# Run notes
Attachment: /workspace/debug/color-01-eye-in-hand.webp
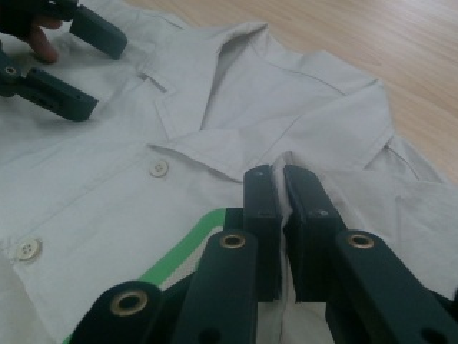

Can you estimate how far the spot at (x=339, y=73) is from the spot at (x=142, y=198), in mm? around 154 mm
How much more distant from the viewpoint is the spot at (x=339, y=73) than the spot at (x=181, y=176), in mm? around 34 mm
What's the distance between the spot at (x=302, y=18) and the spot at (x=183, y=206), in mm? around 222 mm
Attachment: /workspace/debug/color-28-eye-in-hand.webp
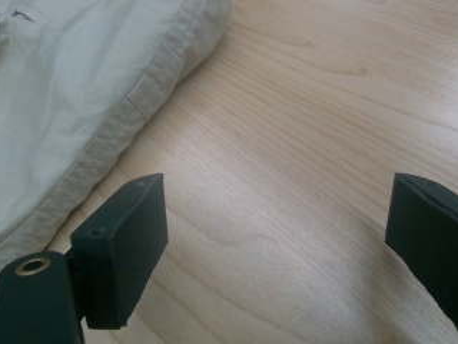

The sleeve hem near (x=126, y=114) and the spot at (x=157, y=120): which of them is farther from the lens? the spot at (x=157, y=120)
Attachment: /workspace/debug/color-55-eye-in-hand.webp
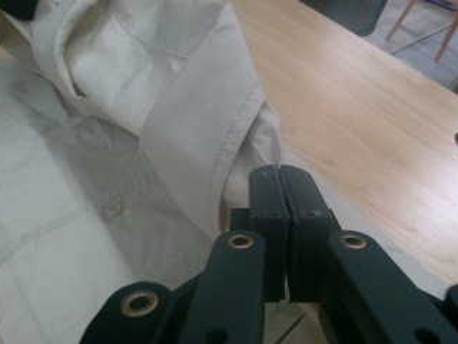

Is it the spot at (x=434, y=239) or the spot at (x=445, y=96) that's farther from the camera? the spot at (x=445, y=96)
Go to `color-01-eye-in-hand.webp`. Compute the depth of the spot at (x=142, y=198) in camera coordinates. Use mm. around 172 mm
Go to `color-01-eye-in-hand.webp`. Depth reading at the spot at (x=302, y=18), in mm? around 287 mm
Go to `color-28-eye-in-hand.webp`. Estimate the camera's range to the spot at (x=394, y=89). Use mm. around 139 mm
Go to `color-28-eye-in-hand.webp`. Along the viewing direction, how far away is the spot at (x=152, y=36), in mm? around 127 mm
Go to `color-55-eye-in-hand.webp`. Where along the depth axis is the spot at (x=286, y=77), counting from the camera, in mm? around 349 mm
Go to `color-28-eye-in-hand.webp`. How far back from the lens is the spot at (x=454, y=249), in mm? around 63 mm
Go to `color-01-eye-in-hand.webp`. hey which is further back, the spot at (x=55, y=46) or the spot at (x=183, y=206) the spot at (x=55, y=46)
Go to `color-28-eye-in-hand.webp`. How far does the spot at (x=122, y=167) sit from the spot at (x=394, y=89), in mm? around 126 mm
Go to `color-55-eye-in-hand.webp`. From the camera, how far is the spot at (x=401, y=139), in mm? around 308 mm
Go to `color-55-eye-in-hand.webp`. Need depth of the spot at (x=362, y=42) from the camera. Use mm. around 439 mm
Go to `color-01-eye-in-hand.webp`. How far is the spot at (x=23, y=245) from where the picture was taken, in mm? around 160 mm
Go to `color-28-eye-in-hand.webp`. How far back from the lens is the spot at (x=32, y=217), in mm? around 107 mm
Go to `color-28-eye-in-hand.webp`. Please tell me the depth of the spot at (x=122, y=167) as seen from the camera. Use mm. around 132 mm
